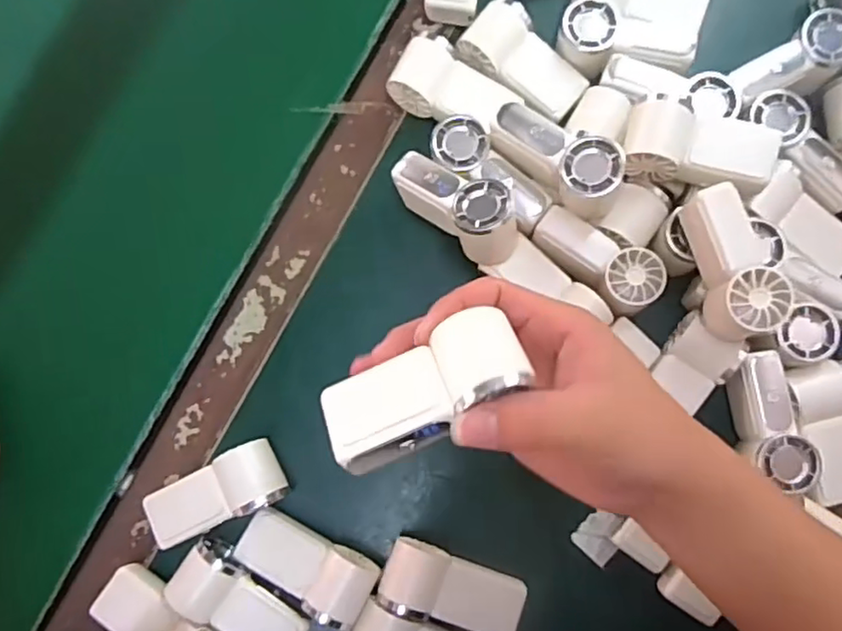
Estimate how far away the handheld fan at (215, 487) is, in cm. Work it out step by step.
Edge pixels: (148, 522), (280, 463)
Physical size ≈ 10.1 cm
Size in pixels = √((280 − 148)² + (522 − 463)²) = 145 px
Focal length ≈ 630 px
Depth = focal length × physical size ÷ size in pixels = 630 × 10.1 ÷ 145 = 43.9 cm
